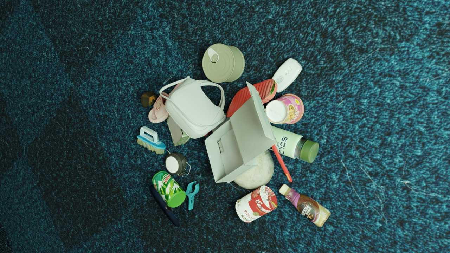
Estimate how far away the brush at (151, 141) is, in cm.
133.8
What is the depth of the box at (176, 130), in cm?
118.3
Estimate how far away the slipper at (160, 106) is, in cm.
124.5
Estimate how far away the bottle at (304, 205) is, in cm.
101.6
